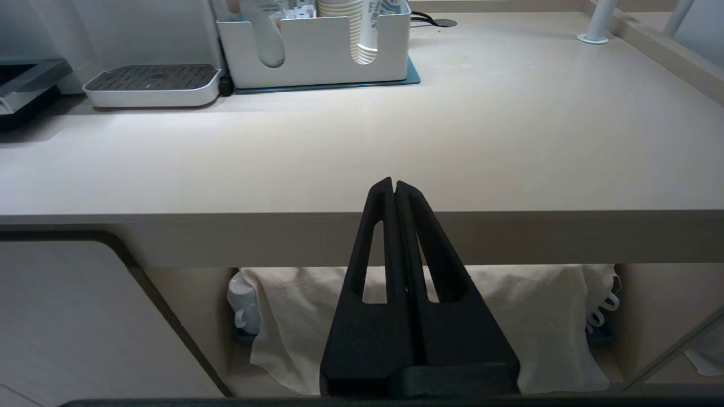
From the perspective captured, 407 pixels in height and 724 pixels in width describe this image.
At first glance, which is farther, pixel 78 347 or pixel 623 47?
pixel 623 47

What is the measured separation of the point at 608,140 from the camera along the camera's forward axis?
18.45 inches

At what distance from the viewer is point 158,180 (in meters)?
0.42

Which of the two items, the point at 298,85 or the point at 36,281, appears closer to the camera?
the point at 36,281

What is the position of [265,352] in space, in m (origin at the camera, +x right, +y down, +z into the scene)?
(-0.192, 0.289, 0.744)

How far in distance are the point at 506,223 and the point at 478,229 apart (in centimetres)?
2.9

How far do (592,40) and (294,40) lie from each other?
58.8 centimetres

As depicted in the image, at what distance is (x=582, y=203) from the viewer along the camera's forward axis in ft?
1.26

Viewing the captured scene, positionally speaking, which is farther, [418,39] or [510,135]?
[418,39]

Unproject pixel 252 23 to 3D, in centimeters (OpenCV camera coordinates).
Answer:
(-15.2, -26.1, 51.7)

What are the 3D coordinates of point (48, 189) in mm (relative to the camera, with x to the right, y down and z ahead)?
(-351, -22, 414)

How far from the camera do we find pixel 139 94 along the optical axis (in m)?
0.53

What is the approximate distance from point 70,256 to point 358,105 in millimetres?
406

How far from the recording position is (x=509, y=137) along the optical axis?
47.8cm

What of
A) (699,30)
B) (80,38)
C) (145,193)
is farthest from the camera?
(699,30)

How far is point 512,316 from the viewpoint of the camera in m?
0.70

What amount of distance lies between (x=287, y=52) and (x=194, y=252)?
31.8 centimetres

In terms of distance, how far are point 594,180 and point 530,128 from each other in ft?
0.38

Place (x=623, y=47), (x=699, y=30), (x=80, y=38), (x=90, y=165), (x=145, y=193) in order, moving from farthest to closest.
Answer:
(x=623, y=47)
(x=699, y=30)
(x=80, y=38)
(x=90, y=165)
(x=145, y=193)

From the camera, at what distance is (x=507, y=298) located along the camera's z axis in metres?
0.69

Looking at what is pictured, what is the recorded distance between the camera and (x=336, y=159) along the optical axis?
44.6 cm

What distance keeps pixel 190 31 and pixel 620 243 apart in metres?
0.65

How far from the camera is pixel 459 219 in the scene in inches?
15.15
